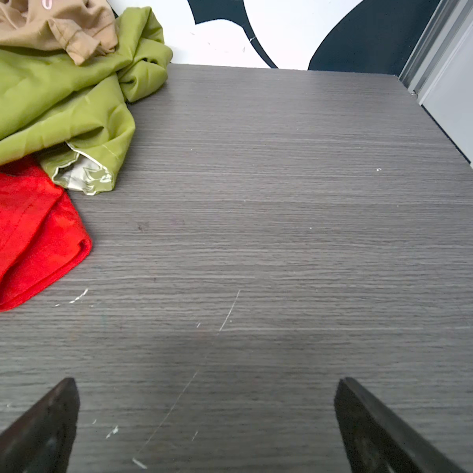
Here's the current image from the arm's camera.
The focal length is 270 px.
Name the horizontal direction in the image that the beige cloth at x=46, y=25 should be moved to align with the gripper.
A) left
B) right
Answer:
B) right
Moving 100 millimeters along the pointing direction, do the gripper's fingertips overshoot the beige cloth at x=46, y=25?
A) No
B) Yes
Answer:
A) No
